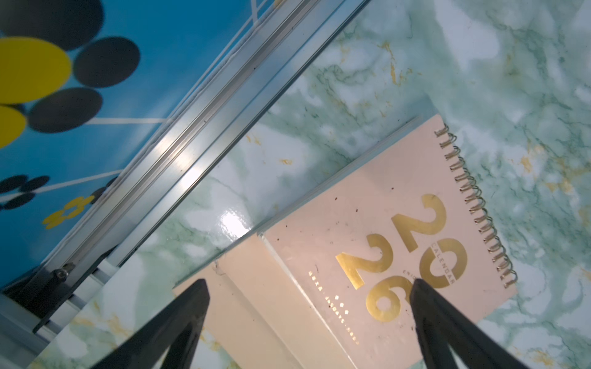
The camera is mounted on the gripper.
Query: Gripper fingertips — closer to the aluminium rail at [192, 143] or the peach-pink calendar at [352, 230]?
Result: The peach-pink calendar
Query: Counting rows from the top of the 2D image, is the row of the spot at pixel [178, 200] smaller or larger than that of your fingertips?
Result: Smaller
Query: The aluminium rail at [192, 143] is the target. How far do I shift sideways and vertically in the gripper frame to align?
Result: 0.094 m to the left; 0.032 m up
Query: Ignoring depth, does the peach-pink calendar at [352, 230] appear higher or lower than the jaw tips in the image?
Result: Higher
